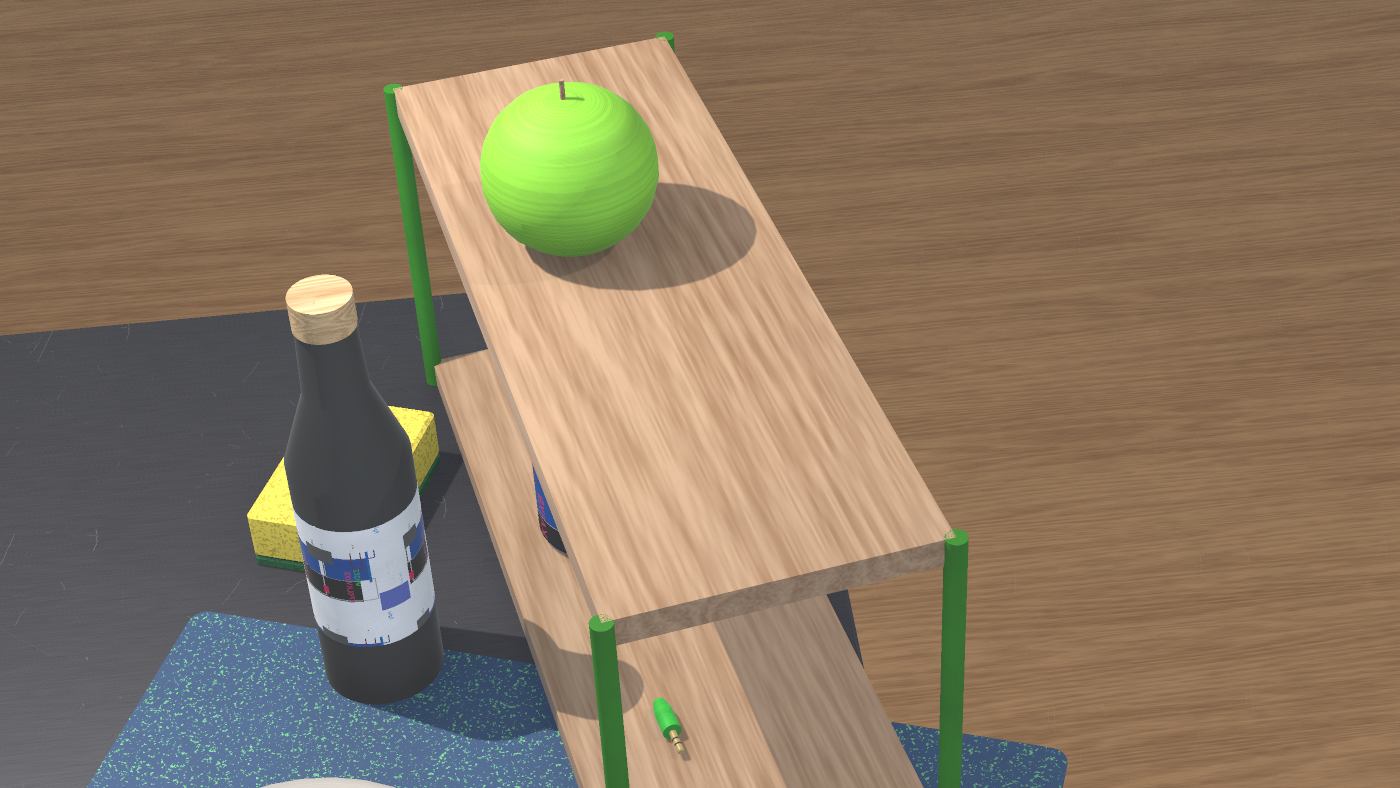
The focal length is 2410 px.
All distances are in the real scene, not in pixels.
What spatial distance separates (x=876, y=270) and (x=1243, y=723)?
855 millimetres

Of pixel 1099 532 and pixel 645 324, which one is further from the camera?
pixel 1099 532

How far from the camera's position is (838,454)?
3.373 ft

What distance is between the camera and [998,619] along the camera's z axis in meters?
2.533

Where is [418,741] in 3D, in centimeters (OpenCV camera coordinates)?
(-13.8, 17.0, 117.9)

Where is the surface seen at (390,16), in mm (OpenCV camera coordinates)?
(-461, -562, 3589)

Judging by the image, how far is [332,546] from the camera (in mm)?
1135

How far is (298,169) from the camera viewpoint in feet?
10.739

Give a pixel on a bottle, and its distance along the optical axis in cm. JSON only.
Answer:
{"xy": [357, 509], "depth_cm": 112.0}

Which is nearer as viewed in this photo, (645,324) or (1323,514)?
(645,324)

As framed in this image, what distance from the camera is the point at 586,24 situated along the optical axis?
3544 millimetres

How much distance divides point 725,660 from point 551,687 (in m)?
0.087

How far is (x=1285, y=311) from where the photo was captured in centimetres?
292.6

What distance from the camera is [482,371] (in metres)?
1.383

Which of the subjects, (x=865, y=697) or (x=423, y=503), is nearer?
(x=865, y=697)

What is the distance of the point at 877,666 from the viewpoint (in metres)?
2.488

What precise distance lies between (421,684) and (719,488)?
0.858 ft

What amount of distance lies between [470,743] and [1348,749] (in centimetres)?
142.0
